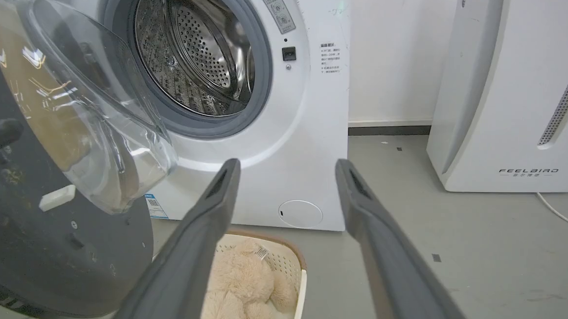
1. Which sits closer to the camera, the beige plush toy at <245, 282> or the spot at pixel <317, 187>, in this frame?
the beige plush toy at <245, 282>
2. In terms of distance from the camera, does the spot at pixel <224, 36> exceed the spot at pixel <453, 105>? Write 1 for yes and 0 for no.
1
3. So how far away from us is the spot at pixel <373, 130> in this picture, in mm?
around 985 millimetres
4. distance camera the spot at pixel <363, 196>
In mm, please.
around 88 millimetres
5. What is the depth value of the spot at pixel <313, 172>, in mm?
around 524 millimetres
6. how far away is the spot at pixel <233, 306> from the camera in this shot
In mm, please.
around 439 millimetres
